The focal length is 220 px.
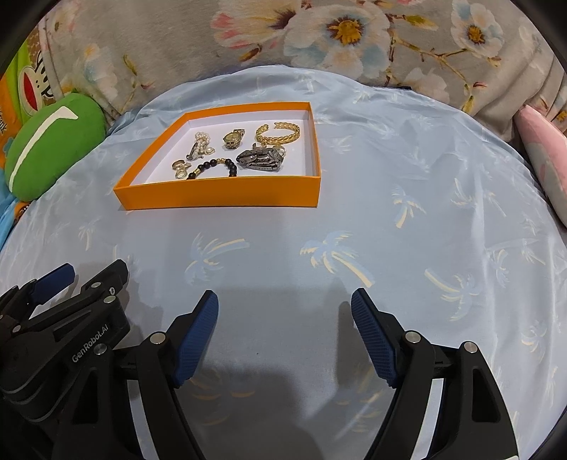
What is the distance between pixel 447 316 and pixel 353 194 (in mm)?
134

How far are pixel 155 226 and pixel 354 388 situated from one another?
19.8 centimetres

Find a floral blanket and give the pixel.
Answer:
(319,42)

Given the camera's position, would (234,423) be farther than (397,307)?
No

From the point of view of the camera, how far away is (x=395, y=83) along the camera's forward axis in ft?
1.17

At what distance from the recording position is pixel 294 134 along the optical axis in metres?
0.26

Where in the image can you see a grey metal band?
(262, 159)

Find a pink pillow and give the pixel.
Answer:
(546, 156)

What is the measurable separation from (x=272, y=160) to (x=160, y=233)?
0.13 metres

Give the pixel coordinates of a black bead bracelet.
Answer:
(214,166)

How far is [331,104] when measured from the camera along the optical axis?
30.3cm

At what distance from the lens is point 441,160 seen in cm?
22.5

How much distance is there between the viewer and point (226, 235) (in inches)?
6.54

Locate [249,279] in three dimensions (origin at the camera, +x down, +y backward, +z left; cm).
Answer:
(2.7, -14.1, 2.3)

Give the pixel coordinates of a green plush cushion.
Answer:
(50,147)

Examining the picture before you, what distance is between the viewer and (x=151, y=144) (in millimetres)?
226

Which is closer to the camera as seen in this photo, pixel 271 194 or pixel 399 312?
pixel 399 312

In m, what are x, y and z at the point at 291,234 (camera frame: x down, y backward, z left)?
(-0.003, -0.165, -0.005)

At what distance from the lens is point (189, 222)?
17.8cm

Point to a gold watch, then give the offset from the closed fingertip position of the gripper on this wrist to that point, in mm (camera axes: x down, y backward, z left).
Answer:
[233, 139], offset (-160, -120, 66)

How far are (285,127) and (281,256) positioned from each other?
213 mm

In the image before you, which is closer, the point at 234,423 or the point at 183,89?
the point at 234,423

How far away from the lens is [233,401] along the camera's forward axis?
0.09 metres
